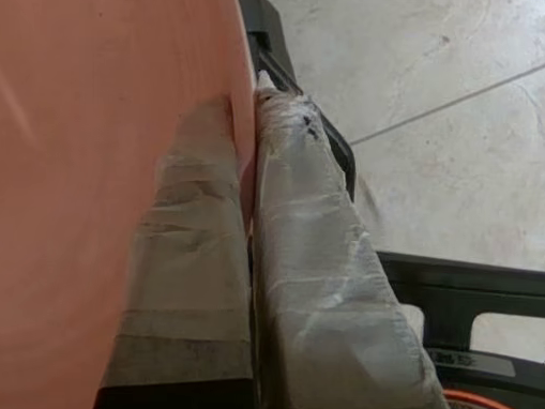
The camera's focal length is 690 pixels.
The range from the camera to the point at (409,201) is 70.2 centimeters.
The range from the camera to the point at (481,95) is 65.6 centimeters.
The range from the camera to the point at (519,205) is 68.8 centimeters.
The range from the camera to the point at (319,18) is 65.0 centimeters.
The range from the camera to the point at (508,233) is 69.9 centimeters.
The range from the camera to the point at (444,232) is 70.9 centimeters.
The depth of the point at (483,210) is 69.5 centimeters.
